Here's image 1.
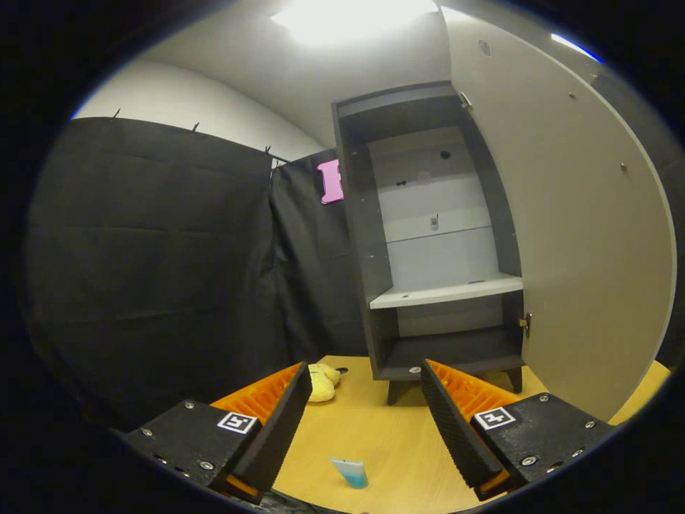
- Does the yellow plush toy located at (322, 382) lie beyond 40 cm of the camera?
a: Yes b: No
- a: Yes
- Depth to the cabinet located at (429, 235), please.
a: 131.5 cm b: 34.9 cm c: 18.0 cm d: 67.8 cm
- d: 67.8 cm
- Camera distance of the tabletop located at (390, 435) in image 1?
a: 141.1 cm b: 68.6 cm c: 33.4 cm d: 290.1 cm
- c: 33.4 cm
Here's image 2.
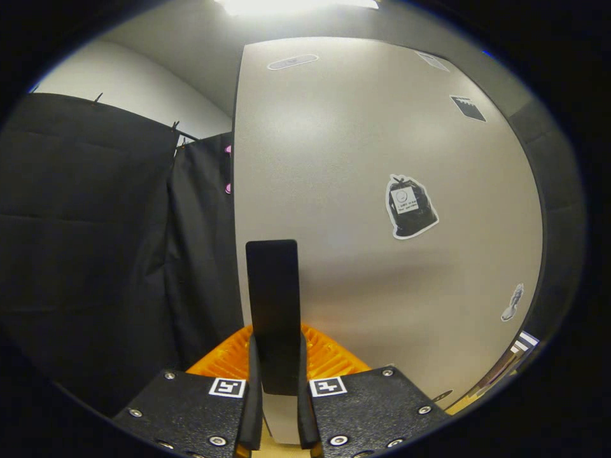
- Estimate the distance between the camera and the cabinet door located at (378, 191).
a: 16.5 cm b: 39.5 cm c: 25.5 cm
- a: 16.5 cm
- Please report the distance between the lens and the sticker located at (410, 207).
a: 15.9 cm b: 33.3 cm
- a: 15.9 cm
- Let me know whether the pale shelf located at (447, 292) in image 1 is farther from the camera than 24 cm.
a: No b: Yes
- b: Yes
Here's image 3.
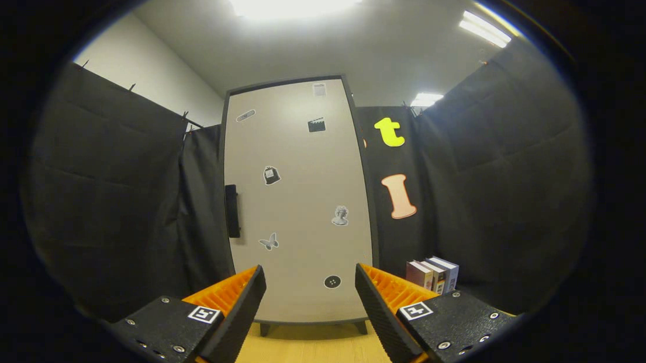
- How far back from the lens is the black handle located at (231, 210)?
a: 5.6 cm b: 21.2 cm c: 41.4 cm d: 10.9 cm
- c: 41.4 cm
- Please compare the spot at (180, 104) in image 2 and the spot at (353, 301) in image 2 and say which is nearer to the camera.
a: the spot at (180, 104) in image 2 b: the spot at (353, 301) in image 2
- b: the spot at (353, 301) in image 2
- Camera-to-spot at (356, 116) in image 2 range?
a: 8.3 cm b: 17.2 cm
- b: 17.2 cm
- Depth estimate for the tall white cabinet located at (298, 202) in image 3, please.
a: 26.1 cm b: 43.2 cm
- b: 43.2 cm
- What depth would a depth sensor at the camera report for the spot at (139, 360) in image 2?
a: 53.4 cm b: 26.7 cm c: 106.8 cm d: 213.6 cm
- a: 53.4 cm
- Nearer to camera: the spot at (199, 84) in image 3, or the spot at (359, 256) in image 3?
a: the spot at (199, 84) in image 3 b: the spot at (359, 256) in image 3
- b: the spot at (359, 256) in image 3
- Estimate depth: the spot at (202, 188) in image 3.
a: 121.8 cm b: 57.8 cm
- a: 121.8 cm
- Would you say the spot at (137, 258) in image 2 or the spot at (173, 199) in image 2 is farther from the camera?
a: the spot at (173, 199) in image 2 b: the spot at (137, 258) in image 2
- a: the spot at (173, 199) in image 2
